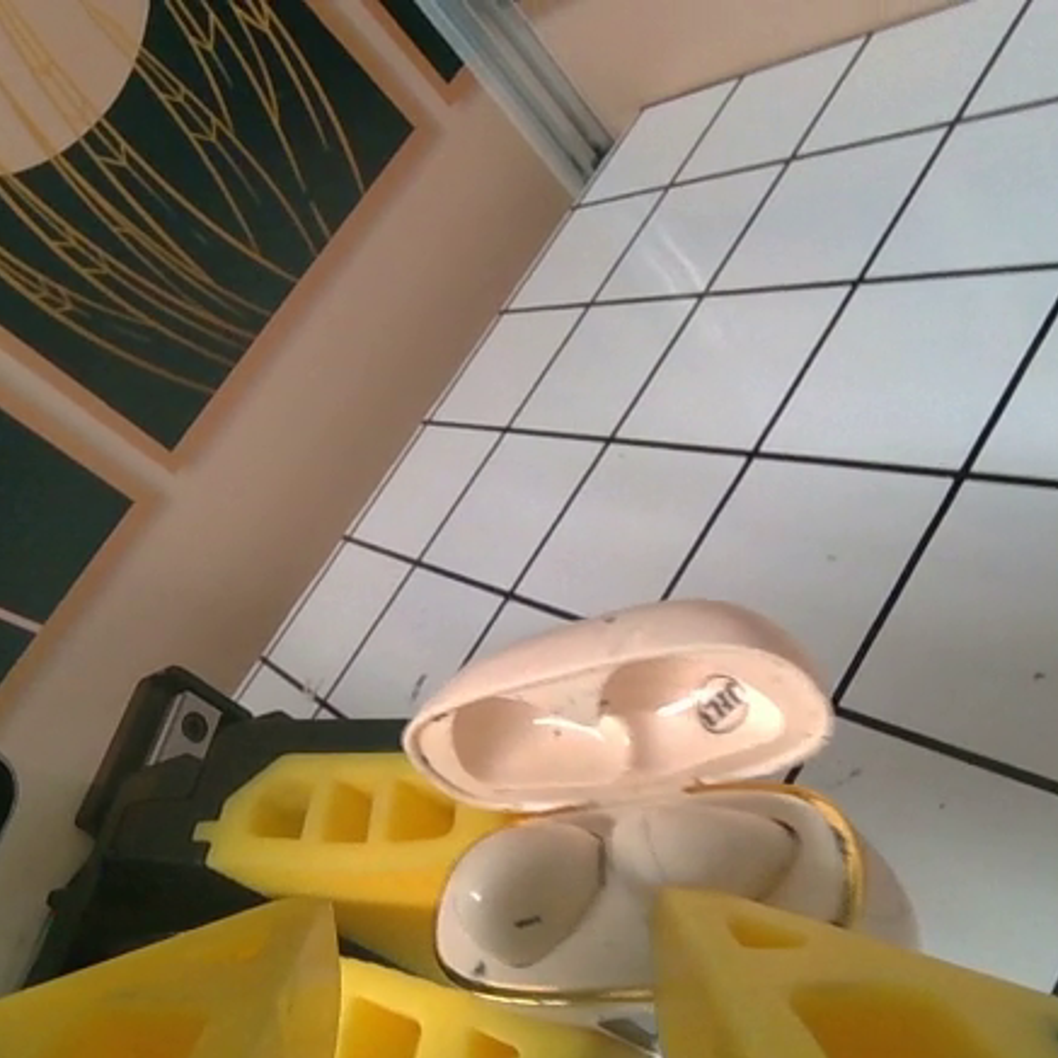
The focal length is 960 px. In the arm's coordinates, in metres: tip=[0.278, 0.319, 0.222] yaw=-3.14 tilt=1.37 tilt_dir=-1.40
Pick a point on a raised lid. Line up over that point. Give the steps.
Raised lid: at (621, 708)
Spot straight below the gripper: (588, 999)
Error right in the picture ≈ 0.013 m
Error up in the picture ≈ 0.028 m
Picture right, in the arm's axes = (cos(yaw), sin(yaw)) = (cos(-3.14), sin(-3.14)) = (-1.000, -0.002)
Picture up, in the arm's axes = (-sin(yaw), cos(yaw)) = (0.002, -1.000)
Move = error right × picture right + error up × picture up = 0.013 × (-1.000, -0.002) + 0.028 × (0.002, -1.000) = (-0.013, -0.028) m
New position = tip + move = (0.278, 0.319) + (-0.013, -0.028) = (0.265, 0.291) m
Distance to move = √((-0.013)² + (-0.028)²) = 0.031 m
Lined up before the move (within 0.02 m)? 0.031 ≥ 0.02, so no
